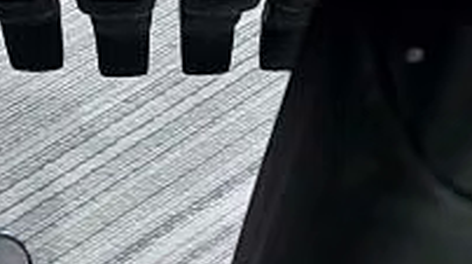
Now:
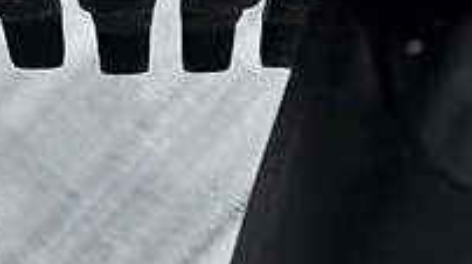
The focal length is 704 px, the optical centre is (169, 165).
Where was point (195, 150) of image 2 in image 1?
hidden
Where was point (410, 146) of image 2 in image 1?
on the gripper
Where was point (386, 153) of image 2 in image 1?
on the gripper
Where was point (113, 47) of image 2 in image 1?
on the gripper
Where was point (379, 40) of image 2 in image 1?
on the gripper
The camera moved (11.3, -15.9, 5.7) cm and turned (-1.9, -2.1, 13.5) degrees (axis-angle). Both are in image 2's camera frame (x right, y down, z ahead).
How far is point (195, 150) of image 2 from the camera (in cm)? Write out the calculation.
Same point in image 1: hidden, so can't triangulate
Depth by eye: about 61.3 cm
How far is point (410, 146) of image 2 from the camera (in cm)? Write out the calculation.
Same point in image 1: it moves with the camera, so can't triangulate
Depth by eye: about 5.1 cm
